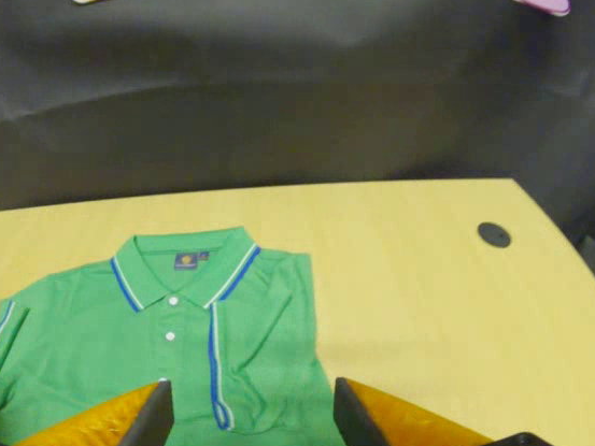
- distance from camera to the green shirt located at x=158, y=348? (in inches) Return JSON.
- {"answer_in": 11.4}
- Which one is more distant from the lens: the table located at x=470, y=327 or the small dark neck label located at x=183, y=260? Return JSON.
- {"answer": "small dark neck label"}
- Does point x=192, y=195 appear closer to the camera than point x=261, y=90 in this picture? Return JSON.
- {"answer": false}
- Which would the camera see as farther away: point x=277, y=317 or point x=23, y=134? Return JSON.
- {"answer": "point x=23, y=134"}
